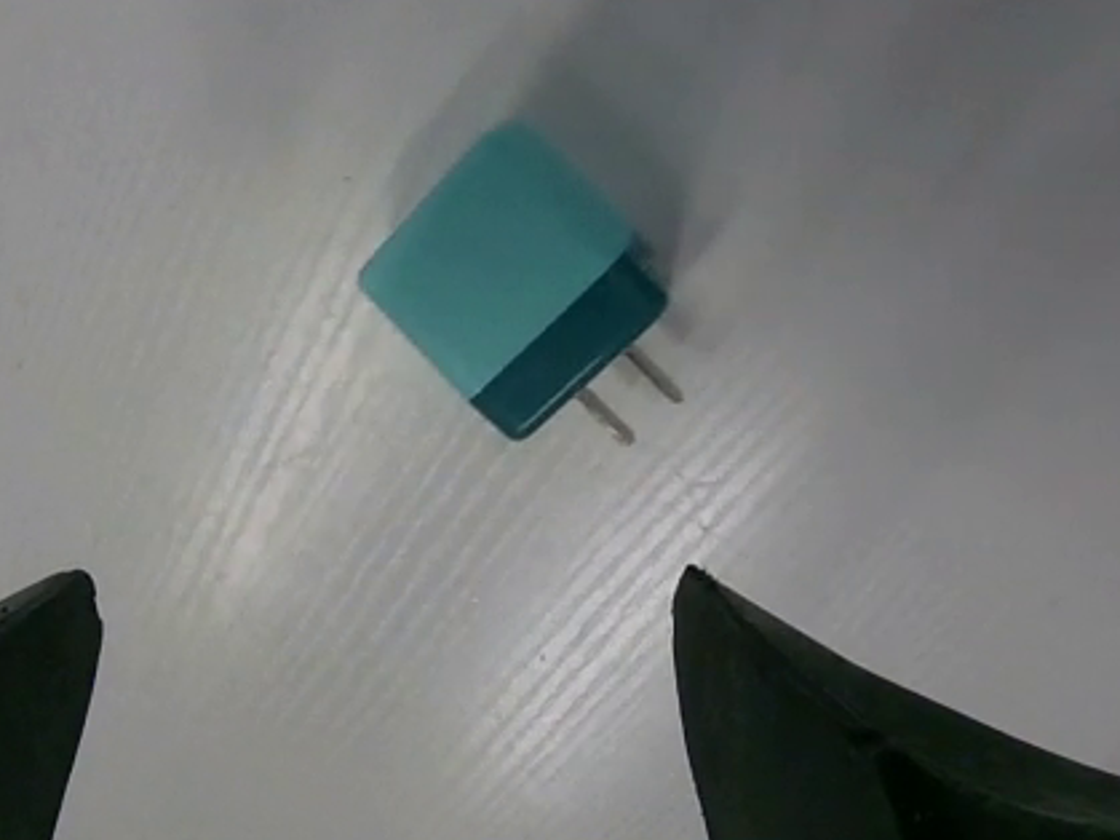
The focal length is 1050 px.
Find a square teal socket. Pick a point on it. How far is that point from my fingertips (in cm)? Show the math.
Where the fingertips would meet: pixel (379, 598), depth ~ 14.9 cm
Square teal socket: pixel (511, 274), depth ~ 18.8 cm
Ahead = object depth - fingertip depth = 18.8 - 14.9 = 3.9 cm
Right of the fingertips ~ 2.2 cm
Down from the fingertips ~ -5.3 cm
Total distance = sqrt(ahead**2 + right**2 + down**2) = sqrt(3.9**2 + 2.2**2 + (-5.3)**2) = 6.9 cm
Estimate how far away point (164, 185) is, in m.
0.225
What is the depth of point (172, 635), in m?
0.275
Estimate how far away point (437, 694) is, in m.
0.260
